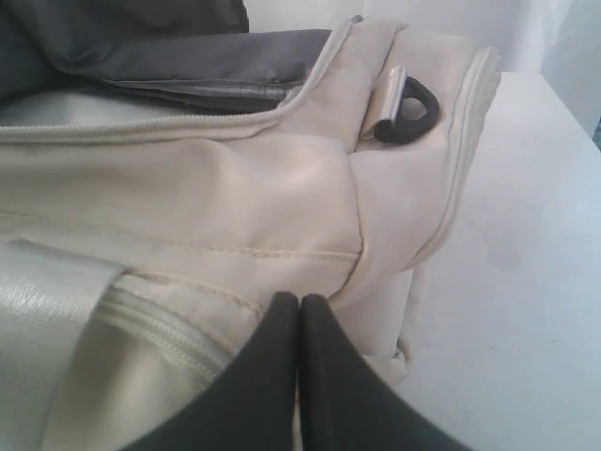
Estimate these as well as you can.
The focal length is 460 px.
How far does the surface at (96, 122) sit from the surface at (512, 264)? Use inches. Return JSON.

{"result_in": 13.4}

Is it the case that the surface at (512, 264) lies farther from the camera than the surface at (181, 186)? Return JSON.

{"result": true}

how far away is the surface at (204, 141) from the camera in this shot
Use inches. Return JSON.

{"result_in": 6.6}

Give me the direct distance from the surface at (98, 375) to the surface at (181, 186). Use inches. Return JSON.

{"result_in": 2.6}

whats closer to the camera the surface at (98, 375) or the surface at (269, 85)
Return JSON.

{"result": "surface at (98, 375)"}

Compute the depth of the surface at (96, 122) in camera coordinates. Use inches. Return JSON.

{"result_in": 14.1}

